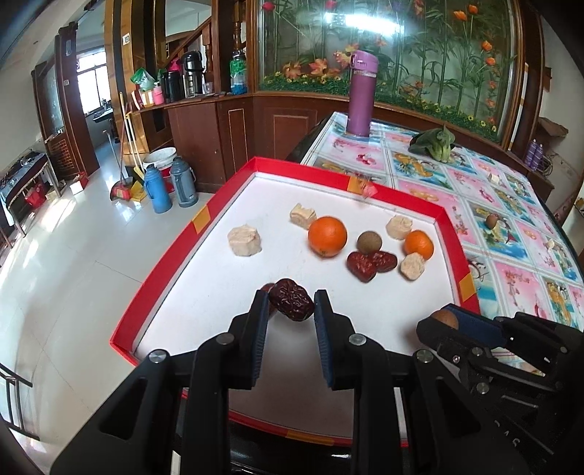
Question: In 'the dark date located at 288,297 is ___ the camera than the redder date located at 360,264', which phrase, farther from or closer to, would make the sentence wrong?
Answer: Farther from.

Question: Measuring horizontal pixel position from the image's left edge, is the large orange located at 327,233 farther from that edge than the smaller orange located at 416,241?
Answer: No.

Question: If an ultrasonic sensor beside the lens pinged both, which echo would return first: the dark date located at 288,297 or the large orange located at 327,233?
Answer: The dark date.

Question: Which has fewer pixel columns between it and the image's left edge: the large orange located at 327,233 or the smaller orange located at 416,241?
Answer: The large orange.

